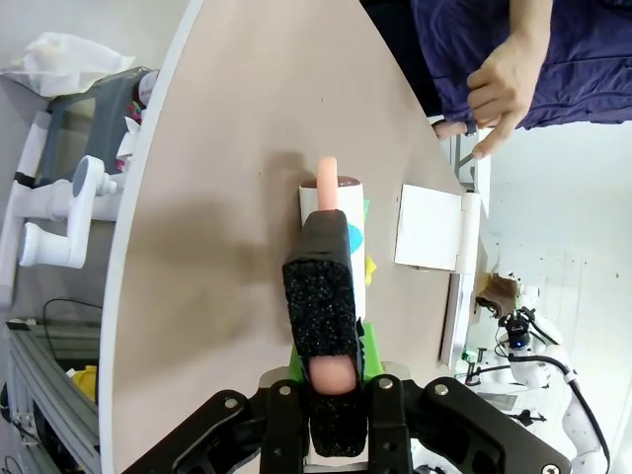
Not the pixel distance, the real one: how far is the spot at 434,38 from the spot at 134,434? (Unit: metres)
0.704
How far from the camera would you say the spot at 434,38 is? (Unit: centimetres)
55.1
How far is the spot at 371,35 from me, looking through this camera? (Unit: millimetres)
331
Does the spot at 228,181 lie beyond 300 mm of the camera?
no
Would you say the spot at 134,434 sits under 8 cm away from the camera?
no
